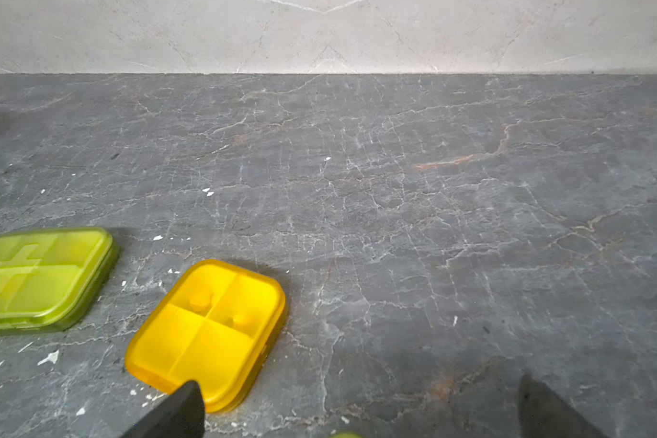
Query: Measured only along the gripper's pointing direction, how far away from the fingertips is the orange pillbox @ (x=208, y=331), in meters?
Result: Approximately 0.069 meters
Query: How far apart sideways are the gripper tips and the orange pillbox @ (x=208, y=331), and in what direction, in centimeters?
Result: Left by 9.0 centimeters
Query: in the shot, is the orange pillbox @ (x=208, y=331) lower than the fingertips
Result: No
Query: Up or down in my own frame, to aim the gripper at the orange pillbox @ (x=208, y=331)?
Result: Down
